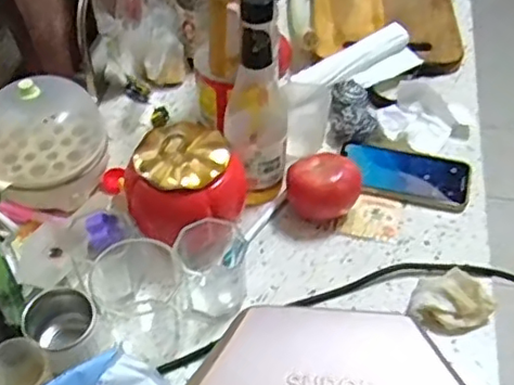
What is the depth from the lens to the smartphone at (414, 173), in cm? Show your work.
Opposite edges: (341, 153), (470, 177)
True size across the line of sight: about 15.5 cm
Size in the image = sqrt((470 - 341)^2 + (177 - 153)^2) = 131 px
Focal length: about 620 px
Depth = focal length * true size / size in the image = 620 * 15.5 / 131 = 73.4 cm
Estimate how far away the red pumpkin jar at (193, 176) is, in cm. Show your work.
Opposite edges: (170, 123), (170, 246)
True size across the line of sight: about 12.8 cm
Size in the image = 246 - 123 = 123 px
Depth = focal length * true size / size in the image = 620 * 12.8 / 123 = 64.5 cm
